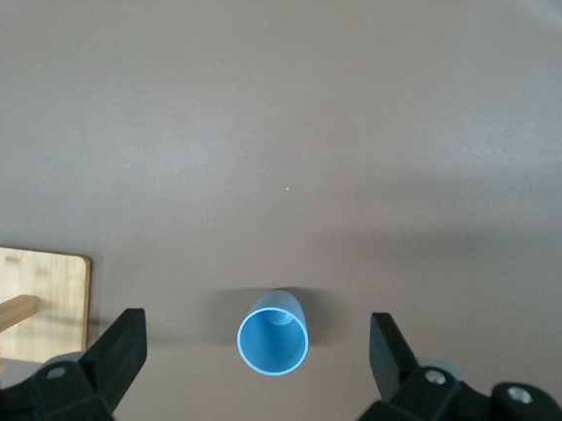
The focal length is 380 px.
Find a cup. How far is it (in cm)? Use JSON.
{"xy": [273, 340], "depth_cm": 49.3}
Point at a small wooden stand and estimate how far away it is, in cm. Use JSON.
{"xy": [33, 302], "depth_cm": 53.1}
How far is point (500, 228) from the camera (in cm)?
50.6
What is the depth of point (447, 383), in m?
0.103
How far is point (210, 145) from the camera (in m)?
0.522
